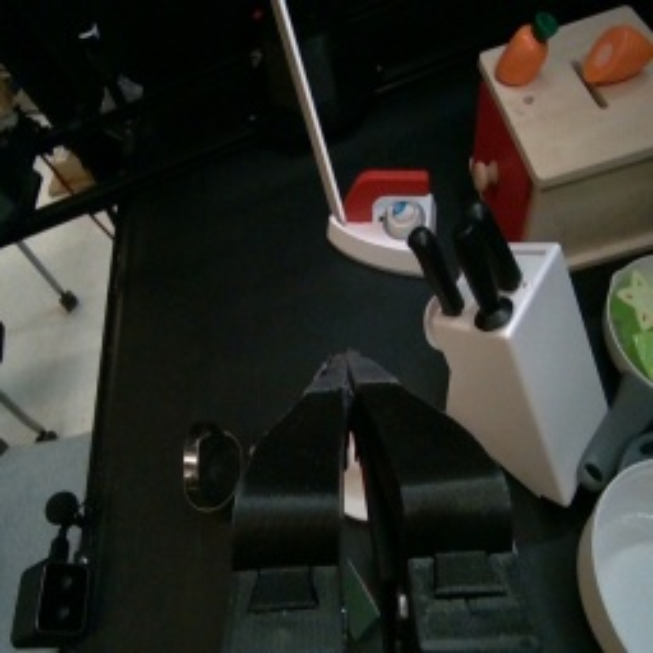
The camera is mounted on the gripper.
Please tell me whether the surface at (539, 353) or the surface at (108, 598) is farther from the camera. Reply in plain English.
=> Looks like the surface at (108, 598).
Is the surface at (34, 404) or the white knife block at (524, 358) the nearer one? Reply in plain English.
=> I'd say the white knife block at (524, 358).
What's the distance from my viewpoint to the surface at (299, 618)? Round it. Reply in plain English.
=> It's about 3 inches away.
For this image, is the camera closer to the surface at (179, 195) or not, when compared with the surface at (371, 315)?
=> Nope.
At what distance from the camera does the surface at (182, 345) appear? Round it. Reply in plain English.
=> I'd estimate 19 inches.
What's the straight distance from the white knife block at (524, 358) over to the surface at (299, 618)? Round it. Reply in plain English.
=> The distance is about 9 inches.
Roughly how far is the surface at (179, 195) from the surface at (539, 353) in the actual scene? Round it. Reply in plain English.
=> Around 21 inches.
